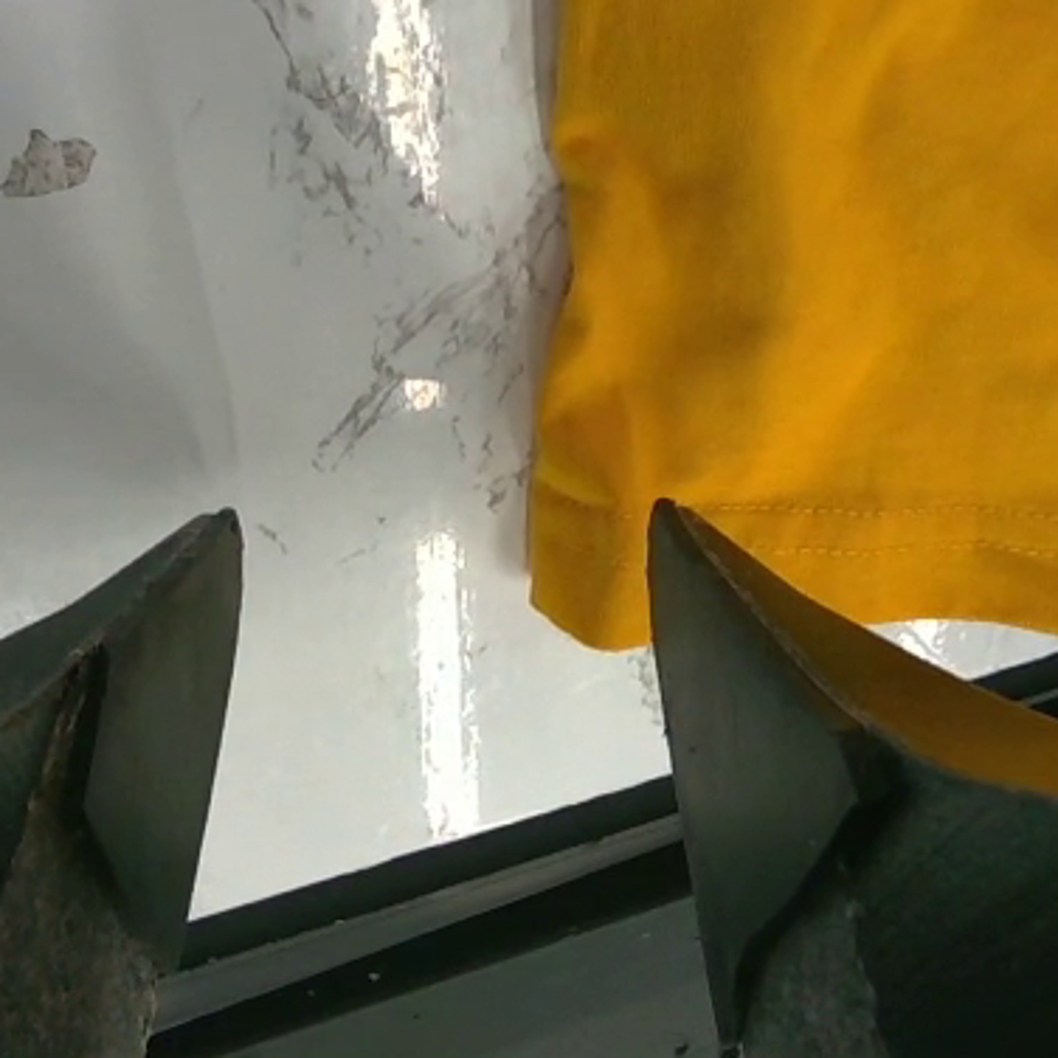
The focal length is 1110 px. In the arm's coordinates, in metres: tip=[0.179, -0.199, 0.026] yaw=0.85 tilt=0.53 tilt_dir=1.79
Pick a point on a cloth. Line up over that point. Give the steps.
Cloth: pixel (946, 113)
Spot straight below the gripper: (398, 470)
Offset right in the image ≈ 0.073 m
Offset up in the image ≈ 0.051 m
Image right, in the arm's axes = (cos(yaw), sin(yaw)) = (cos(0.85), sin(0.85)) = (0.660, 0.751)
Image up, in the arm's axes = (-sin(yaw), cos(yaw)) = (-0.751, 0.660)
Move = offset right × image right + offset up × image up = 0.073 × (0.660, 0.751) + 0.051 × (-0.751, 0.660) = (0.010, 0.088) m
New position = tip + move = (0.179, -0.199) + (0.010, 0.088) = (0.189, -0.111) m
Length of the move = √(0.010² + 0.088²) = 0.089 m
Lined up to begin with (within 0.02 m)? 0.089 ≥ 0.02, so no
